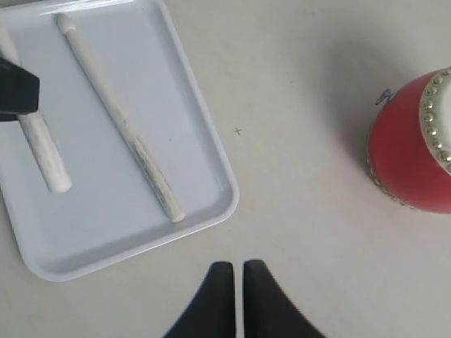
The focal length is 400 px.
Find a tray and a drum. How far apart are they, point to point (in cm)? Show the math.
Tray: pixel (74, 232), depth ≈ 35.6 cm
Drum: pixel (431, 142), depth ≈ 34.3 cm
Offset in the image plane ≈ 31.7 cm
Depth offset = 35.6 - 34.3 = 1.3 cm
Total distance = sqrt(offset in the image plane^2 + depth offset^2) = sqrt(31.7^2 + 1.3^2) = 31.7 cm
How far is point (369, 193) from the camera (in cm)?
42.9
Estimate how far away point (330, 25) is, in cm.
47.5
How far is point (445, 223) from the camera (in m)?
0.44
